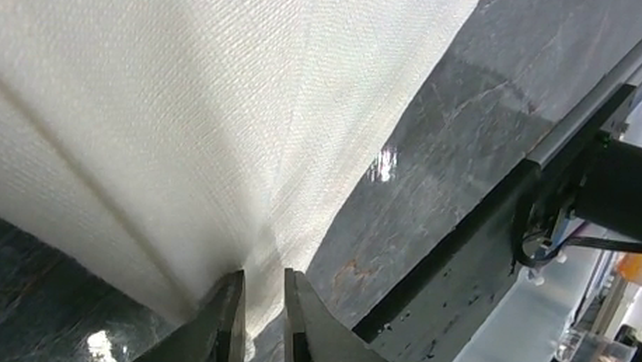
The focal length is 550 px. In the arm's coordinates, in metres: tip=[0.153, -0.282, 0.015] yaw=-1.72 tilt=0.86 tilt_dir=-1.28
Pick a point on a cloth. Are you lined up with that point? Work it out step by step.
Cloth: pixel (163, 70)
Spot straight below the gripper: (234, 268)
Offset right in the image ≈ -0.017 m
Offset up in the image ≈ 0.061 m
Image right, in the arm's axes = (cos(yaw), sin(yaw)) = (cos(-1.72), sin(-1.72)) = (-0.149, -0.989)
Image up, in the arm's axes = (-sin(yaw), cos(yaw)) = (0.989, -0.149)
Move = offset right · image right + offset up · image up = -0.017 · (-0.149, -0.989) + 0.061 · (0.989, -0.149) = (0.063, 0.008) m
Goal = tip + move = (0.153, -0.282) + (0.063, 0.008) = (0.216, -0.274) m
Distance to move = √(0.063² + 0.008²) = 0.064 m
Lined up (within 0.02 m)? 0.064 ≥ 0.02, so no
